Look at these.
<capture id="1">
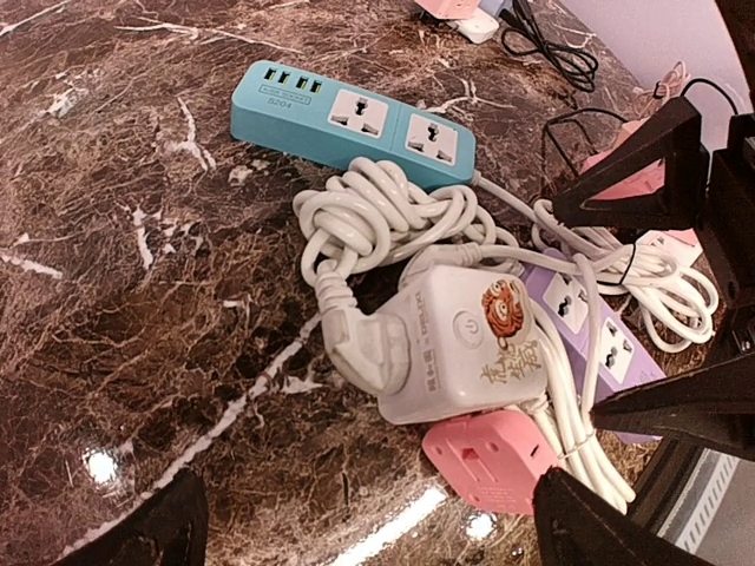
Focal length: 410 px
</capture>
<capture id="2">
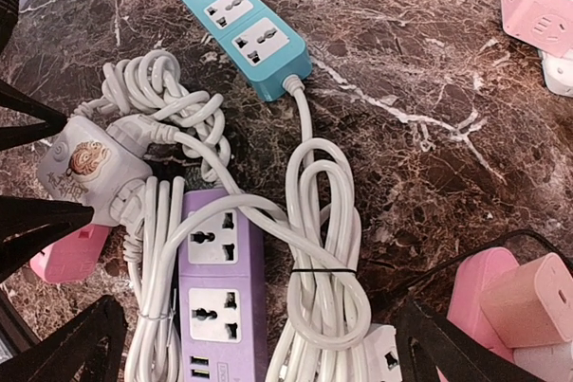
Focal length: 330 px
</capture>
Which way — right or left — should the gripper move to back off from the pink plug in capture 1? left
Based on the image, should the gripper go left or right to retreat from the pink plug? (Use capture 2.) left
